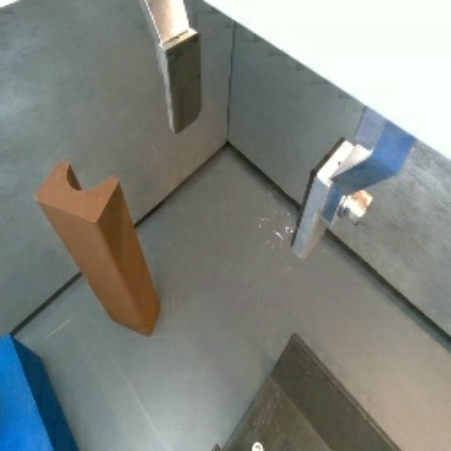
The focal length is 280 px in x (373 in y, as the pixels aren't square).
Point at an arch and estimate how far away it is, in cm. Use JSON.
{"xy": [104, 243], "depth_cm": 18.3}
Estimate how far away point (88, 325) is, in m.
0.294
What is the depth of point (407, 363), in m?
0.272
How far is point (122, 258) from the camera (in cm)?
20.6
